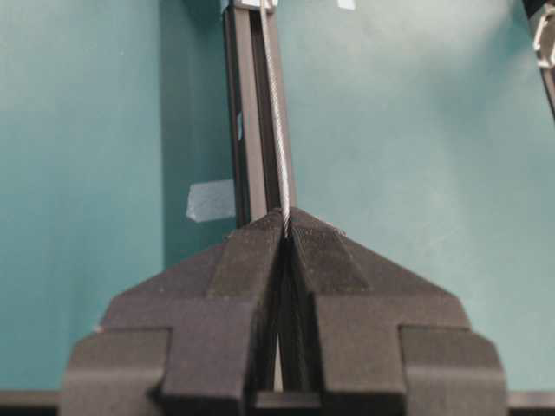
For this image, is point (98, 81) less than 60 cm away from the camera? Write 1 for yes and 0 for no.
1
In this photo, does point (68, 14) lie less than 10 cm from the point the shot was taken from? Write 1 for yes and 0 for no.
0
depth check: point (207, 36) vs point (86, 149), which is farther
Point (207, 36)
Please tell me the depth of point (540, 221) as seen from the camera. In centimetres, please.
30.3 cm
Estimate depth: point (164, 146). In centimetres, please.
24.8 cm
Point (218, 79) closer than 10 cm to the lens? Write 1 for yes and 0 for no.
0
